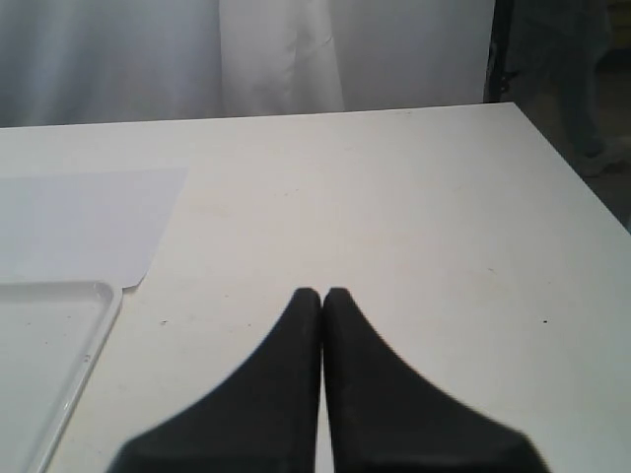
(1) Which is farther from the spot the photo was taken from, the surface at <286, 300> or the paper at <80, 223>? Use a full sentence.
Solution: Depth comparison of the surface at <286, 300> and the paper at <80, 223>: the farther is the paper at <80, 223>.
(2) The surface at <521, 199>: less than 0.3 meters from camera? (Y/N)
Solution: N
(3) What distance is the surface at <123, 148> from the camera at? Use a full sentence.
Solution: The estimated depth of the surface at <123, 148> from the camera is 0.618 meters.
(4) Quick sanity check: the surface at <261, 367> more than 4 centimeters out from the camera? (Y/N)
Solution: Y
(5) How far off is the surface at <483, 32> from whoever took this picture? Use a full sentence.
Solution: The distance between the lens and the surface at <483, 32> is 0.933 meters.
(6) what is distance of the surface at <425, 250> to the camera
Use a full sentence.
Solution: The range from the camera to the surface at <425, 250> is 0.424 meters.
